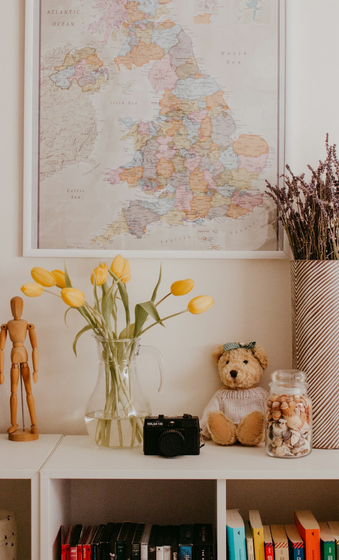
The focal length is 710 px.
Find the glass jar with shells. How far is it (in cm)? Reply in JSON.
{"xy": [288, 415], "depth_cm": 139.4}
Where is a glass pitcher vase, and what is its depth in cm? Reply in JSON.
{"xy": [119, 393], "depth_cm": 144.5}
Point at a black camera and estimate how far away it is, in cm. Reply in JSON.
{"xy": [172, 436], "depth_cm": 140.0}
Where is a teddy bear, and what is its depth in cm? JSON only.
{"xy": [236, 396], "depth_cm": 152.3}
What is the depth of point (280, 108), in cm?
158.6
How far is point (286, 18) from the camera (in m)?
1.581
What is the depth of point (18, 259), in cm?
159.9
